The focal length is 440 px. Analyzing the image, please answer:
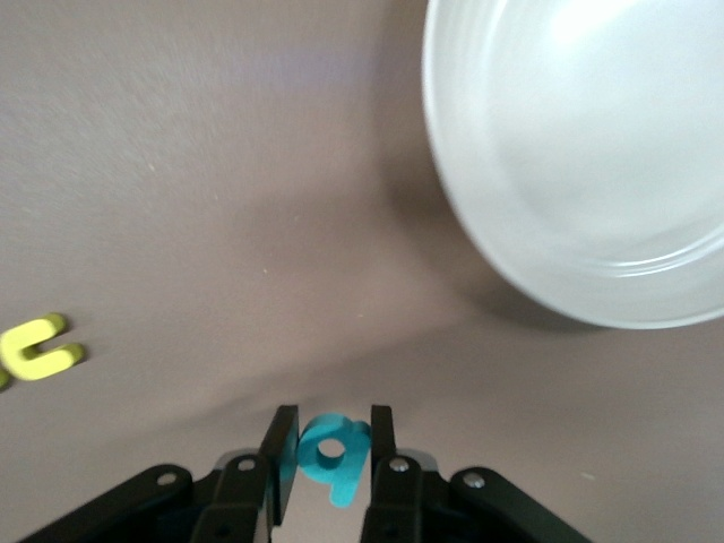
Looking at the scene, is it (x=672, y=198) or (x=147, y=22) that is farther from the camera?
(x=672, y=198)

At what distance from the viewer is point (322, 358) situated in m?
0.194

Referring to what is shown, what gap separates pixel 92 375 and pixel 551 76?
225 mm

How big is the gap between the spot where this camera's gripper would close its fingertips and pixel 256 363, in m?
0.051

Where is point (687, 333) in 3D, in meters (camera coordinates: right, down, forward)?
(0.156, 0.029, 0.209)

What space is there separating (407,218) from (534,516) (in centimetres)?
11.7

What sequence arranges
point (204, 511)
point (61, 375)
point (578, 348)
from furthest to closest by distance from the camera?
1. point (578, 348)
2. point (61, 375)
3. point (204, 511)

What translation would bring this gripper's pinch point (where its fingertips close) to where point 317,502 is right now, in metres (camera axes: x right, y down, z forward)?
(-0.012, 0.053, 0.049)

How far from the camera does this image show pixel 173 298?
181 mm

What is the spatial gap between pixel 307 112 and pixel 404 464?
0.423ft

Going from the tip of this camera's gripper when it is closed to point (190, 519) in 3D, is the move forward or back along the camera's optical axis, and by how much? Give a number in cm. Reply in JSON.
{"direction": "back", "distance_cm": 5.9}

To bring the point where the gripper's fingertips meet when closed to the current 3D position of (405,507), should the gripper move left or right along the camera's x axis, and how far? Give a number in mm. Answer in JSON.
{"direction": "right", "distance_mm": 20}

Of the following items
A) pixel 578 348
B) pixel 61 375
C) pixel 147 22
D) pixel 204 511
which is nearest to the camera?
pixel 204 511

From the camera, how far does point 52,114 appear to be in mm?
160

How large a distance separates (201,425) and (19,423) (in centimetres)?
7.7

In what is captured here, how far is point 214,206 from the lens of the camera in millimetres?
174

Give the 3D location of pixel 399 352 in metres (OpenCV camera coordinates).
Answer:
(0.016, 0.036, 0.197)

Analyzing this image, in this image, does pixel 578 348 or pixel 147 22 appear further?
pixel 578 348

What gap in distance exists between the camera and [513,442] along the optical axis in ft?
0.707

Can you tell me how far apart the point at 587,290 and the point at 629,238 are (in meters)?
0.032

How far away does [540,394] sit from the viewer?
0.689ft

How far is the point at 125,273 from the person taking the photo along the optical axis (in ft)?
0.580

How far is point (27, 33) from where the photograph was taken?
153 mm

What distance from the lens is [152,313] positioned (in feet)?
0.598

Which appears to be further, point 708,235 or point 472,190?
point 708,235

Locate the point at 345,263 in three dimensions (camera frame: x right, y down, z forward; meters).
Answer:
(-0.008, -0.004, 0.185)

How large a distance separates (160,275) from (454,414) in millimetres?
146
